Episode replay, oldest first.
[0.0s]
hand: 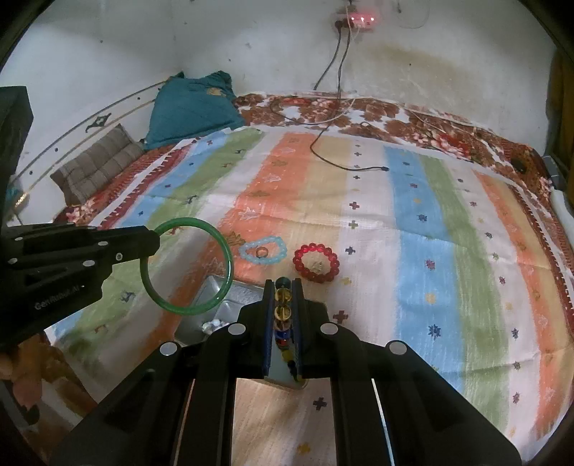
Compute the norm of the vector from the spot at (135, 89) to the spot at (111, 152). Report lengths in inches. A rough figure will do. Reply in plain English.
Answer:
It's about 16 inches.
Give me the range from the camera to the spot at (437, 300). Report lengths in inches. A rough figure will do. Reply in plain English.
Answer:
It's about 10 inches away.
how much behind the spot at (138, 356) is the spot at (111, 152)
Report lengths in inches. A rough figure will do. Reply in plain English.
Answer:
Approximately 16 inches.
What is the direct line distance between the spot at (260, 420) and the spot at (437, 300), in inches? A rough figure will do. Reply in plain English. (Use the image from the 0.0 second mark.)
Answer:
The distance is about 11 inches.
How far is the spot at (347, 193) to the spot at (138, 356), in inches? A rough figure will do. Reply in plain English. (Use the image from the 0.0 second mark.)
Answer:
roughly 18 inches
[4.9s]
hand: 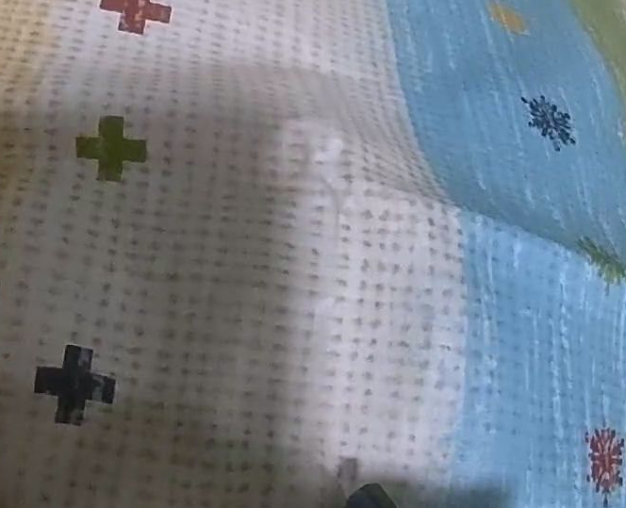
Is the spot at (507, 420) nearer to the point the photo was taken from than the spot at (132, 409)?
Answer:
no
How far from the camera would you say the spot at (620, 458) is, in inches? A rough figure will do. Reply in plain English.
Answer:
The spot at (620, 458) sits about 6 inches away.
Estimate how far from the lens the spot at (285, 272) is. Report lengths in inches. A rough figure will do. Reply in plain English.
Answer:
It's 5 inches away.
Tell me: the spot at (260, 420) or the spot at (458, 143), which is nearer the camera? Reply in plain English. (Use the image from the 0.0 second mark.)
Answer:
Closer: the spot at (260, 420)
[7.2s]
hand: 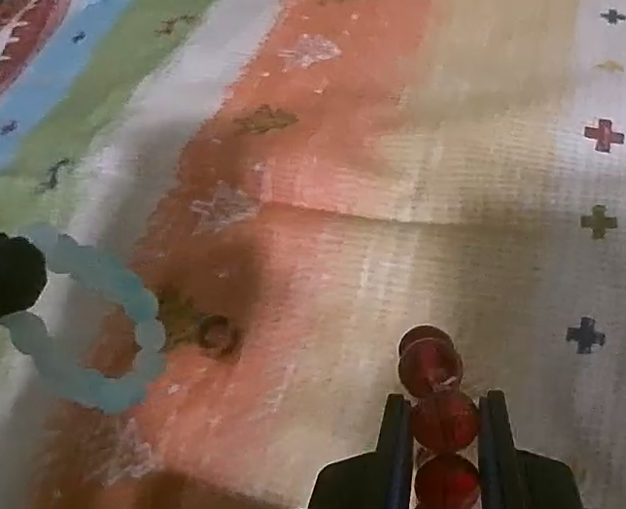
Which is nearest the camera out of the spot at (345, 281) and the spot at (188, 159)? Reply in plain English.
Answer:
The spot at (345, 281).
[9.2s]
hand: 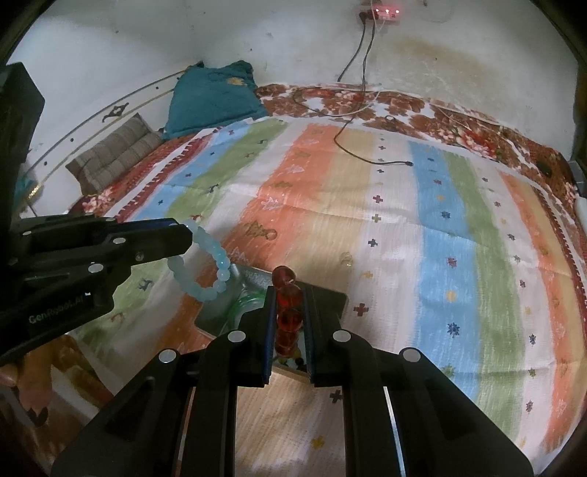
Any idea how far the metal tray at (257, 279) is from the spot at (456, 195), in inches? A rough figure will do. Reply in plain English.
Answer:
Roughly 18 inches.
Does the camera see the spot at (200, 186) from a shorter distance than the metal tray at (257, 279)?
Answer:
no
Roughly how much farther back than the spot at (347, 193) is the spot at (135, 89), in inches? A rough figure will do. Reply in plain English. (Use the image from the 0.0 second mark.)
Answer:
By about 11 inches.
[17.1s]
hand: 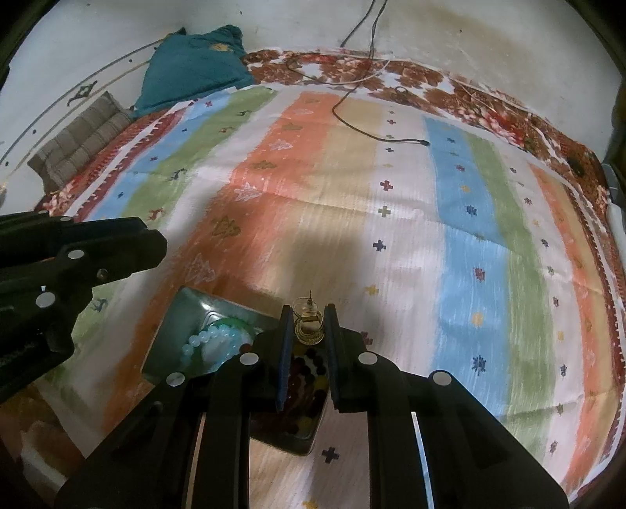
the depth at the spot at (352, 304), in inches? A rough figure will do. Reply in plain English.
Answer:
Somewhere near 10 inches.
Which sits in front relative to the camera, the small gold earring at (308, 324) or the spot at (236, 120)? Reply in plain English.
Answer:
The small gold earring at (308, 324) is in front.
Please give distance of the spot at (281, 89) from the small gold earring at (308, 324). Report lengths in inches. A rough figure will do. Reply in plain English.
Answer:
Roughly 26 inches.
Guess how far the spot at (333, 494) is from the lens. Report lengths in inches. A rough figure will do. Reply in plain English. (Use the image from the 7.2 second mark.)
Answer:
It's 4 inches away.
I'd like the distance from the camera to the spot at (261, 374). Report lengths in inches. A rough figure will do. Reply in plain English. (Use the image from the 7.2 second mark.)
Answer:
It's about 10 inches away.
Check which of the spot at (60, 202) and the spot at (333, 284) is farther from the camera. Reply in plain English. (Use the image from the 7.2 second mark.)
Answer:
The spot at (60, 202), I'd say.
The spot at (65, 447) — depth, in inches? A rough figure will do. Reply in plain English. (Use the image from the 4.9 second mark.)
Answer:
It's about 4 inches away.
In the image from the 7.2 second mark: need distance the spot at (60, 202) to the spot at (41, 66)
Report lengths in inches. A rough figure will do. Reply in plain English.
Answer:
Best guess: 9 inches.
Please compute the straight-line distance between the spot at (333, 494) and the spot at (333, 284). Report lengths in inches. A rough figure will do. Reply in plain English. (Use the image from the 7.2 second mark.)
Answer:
7 inches or so.
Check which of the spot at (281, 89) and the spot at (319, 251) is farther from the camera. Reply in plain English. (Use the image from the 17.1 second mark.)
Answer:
The spot at (281, 89) is more distant.
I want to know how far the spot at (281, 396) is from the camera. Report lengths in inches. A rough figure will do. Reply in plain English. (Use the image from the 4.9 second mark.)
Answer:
Looks like 5 inches.
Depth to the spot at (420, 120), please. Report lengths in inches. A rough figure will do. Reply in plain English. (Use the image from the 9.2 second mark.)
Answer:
Looks like 26 inches.
